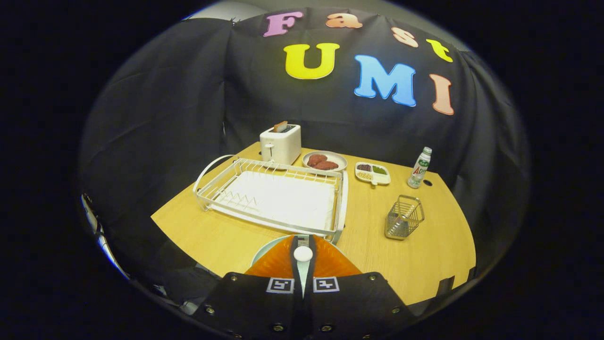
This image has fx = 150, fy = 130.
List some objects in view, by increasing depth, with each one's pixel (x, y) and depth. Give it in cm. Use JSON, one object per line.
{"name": "metal wire basket", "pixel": [406, 214], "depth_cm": 37.0}
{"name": "white dish rack", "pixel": [292, 199], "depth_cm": 47.6}
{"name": "white green bottle", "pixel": [420, 168], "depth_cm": 50.7}
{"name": "colorful foam letter", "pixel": [400, 76], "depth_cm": 51.6}
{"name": "white toaster", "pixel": [284, 147], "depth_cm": 57.3}
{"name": "white divided food tray", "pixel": [371, 176], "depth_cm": 61.4}
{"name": "reddish-brown food piece", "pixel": [324, 165], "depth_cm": 66.1}
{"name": "reddish-brown food piece", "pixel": [314, 159], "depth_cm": 70.0}
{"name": "white round plate", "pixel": [336, 158], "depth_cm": 74.1}

